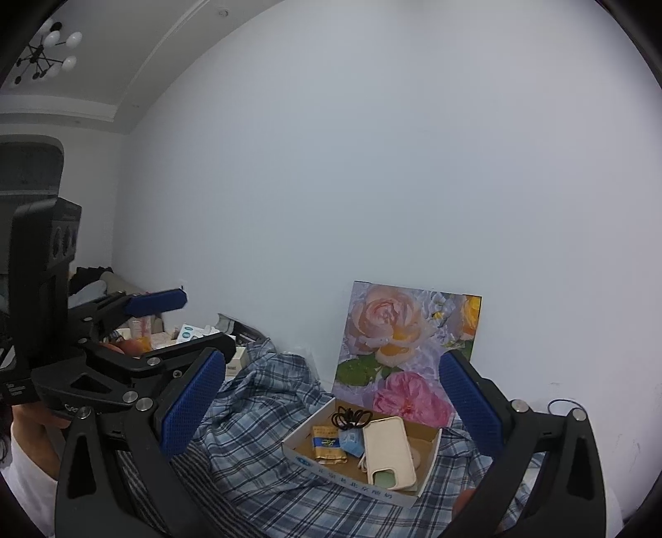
[request] does the rumpled blue plaid cloth near (256, 447) sit further than 200mm away from the lens
[reply] Yes
[request] does the open cardboard box near (306, 428) sit further than 200mm away from the lens
[reply] Yes
[request] does the surface at (250, 430) sit further than 900mm away from the lens
[reply] No
[request] does the surface at (403, 126) sit further than 830mm away from the lens
[reply] No
[request] does the cream phone case near (389, 449) sit further than 690mm away from the lens
[reply] No
[request] does the flower painting near (409, 356) sit further than 1000mm away from the lens
[reply] No
[request] If I drew a straight line from the flower painting near (409, 356) to the cream phone case near (389, 449), how long would it be, in mm?
[reply] 207
